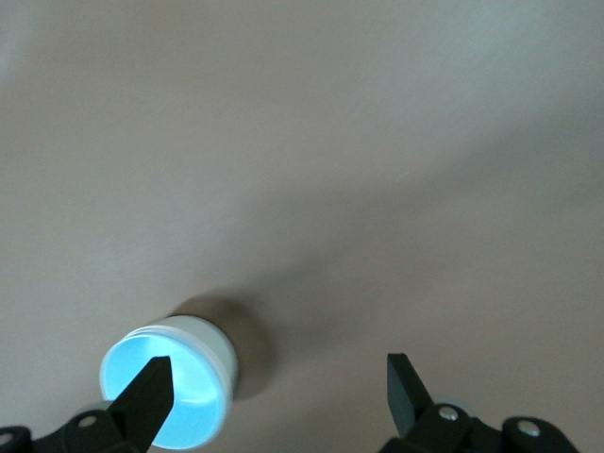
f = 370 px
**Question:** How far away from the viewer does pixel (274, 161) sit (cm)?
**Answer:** Approximately 30.0 centimetres

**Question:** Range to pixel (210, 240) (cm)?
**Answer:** Approximately 32.6 centimetres

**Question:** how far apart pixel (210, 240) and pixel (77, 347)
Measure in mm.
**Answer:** Approximately 185 millimetres

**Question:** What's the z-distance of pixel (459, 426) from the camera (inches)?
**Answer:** Approximately 3.9 inches

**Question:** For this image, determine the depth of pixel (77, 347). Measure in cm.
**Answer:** Approximately 36.4 centimetres

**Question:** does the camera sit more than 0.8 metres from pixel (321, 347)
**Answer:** No

